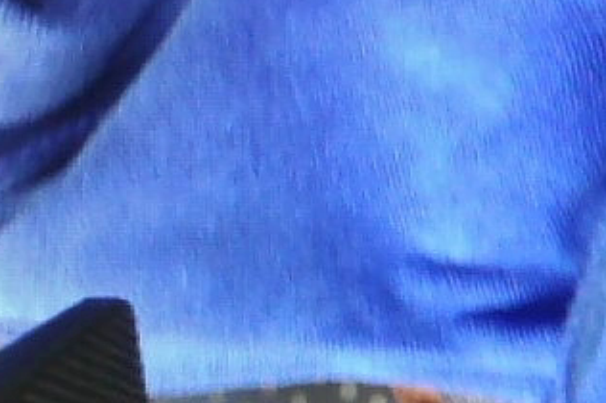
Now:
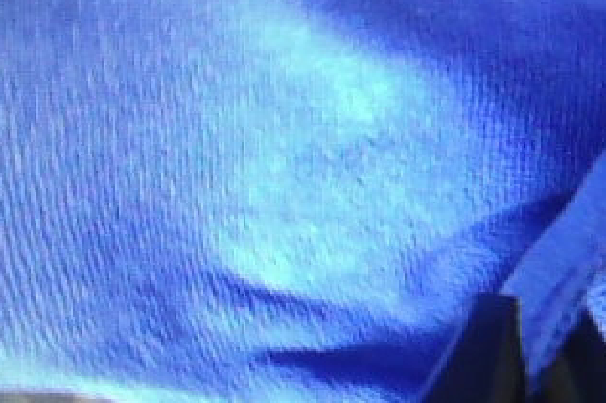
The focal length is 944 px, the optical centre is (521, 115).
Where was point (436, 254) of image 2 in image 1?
[578, 210]
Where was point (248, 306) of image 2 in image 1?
[444, 277]
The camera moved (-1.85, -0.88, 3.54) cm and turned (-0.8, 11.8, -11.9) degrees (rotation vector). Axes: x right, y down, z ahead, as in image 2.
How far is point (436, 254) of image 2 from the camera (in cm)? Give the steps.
Same point in image 1: (578, 210)
Lens distortion: small
With the camera's turn undone = (578, 210) rotated by (0.8, -11.8, 11.9) degrees = (364, 187)
Parallax in x = 364 - 436 = -72 px
Pixels from centre = 364 - 521 = -157 px
Depth = (focal length × move right - pixels from centre × move ahead) / parallax = (944 × (-1.85) - (-157) × 3.54) / (-72) = (-1746.4 - (-555.78)) / (-72) = -1190.62 / (-72) = 16.5 cm
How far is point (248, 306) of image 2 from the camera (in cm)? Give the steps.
Same point in image 1: (444, 277)
Lens distortion: small
With the camera's turn undone = (444, 277) rotated by (0.8, -11.8, 11.9) degrees = (211, 229)
Parallax in y = 229 - 306 = -77 px
Pixels from centre = 229 - 115 = 114 px
Depth = (focal length × move down - pixels from centre × move ahead) / parallax = (944 × (-0.88) - 114 × 3.54) / (-77) = (-830.72 - 403.56) / (-77) = -1234.28 / (-77) = 16.0 cm
